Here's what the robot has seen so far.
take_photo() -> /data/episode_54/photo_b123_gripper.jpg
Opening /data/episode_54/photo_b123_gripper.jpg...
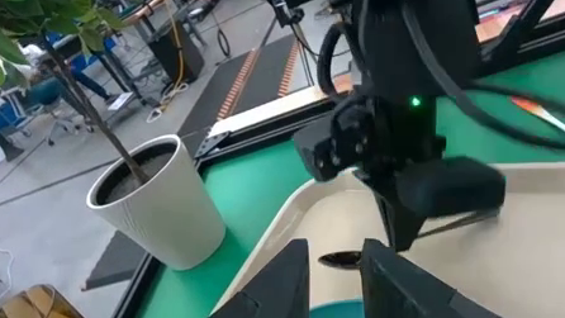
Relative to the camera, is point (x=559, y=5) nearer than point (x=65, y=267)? yes
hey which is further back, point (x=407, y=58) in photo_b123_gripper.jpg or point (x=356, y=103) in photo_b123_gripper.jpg point (x=356, y=103) in photo_b123_gripper.jpg
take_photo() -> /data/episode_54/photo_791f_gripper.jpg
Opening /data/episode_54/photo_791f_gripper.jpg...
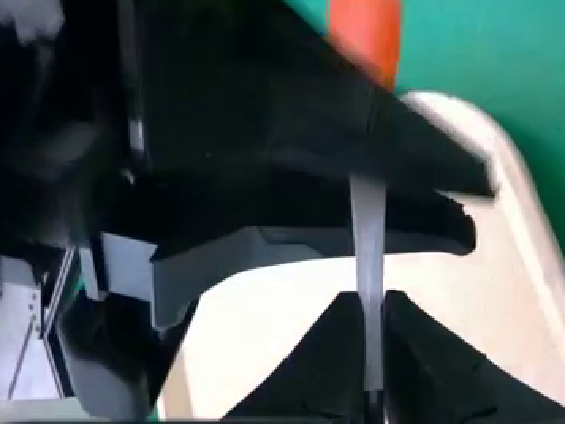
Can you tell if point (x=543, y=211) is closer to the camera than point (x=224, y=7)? no
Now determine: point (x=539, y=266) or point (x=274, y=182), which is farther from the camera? point (x=539, y=266)
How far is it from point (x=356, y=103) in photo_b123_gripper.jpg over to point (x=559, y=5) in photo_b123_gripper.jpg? 48cm
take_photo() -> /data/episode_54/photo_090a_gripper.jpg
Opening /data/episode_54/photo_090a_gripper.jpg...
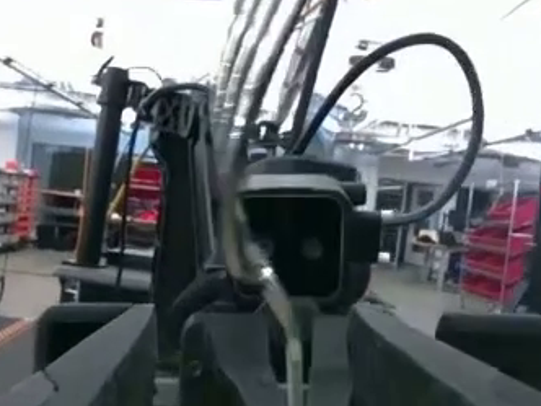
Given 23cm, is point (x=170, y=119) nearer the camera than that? no
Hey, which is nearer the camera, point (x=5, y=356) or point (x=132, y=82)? point (x=132, y=82)
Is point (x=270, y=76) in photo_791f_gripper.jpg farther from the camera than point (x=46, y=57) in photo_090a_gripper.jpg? no
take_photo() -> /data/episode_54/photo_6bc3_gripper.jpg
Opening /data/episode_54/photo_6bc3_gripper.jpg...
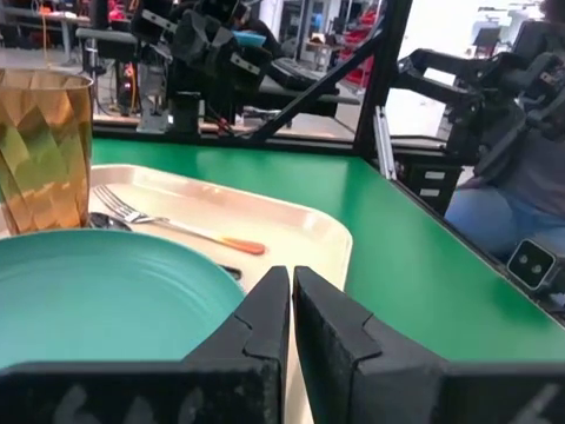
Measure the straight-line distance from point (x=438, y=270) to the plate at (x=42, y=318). 37cm
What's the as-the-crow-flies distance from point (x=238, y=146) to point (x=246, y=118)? 9cm
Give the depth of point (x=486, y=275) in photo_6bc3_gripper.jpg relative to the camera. 43cm
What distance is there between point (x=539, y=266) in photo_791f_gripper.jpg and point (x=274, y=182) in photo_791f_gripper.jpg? 13cm
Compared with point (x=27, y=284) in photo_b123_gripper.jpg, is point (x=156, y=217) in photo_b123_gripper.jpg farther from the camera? no
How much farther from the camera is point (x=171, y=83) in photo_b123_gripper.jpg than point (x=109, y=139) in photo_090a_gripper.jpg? 349cm
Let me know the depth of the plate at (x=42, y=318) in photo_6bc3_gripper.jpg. 24cm
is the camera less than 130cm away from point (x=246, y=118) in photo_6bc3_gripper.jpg yes
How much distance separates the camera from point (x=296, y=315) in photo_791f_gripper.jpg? 34cm
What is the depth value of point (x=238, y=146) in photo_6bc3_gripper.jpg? 70cm
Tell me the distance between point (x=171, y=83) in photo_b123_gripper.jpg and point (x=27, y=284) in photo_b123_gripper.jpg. 244cm
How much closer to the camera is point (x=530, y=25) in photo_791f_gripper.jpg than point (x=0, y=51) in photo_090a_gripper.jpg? 429cm
